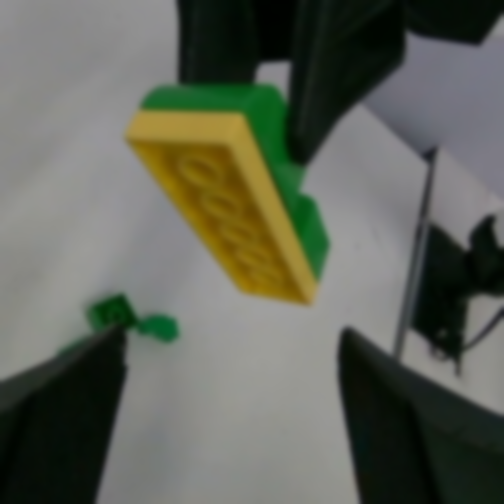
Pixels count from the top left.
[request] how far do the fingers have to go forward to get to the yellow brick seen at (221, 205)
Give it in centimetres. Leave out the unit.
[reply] 2.5
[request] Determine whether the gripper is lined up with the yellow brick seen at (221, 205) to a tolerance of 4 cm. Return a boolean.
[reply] True
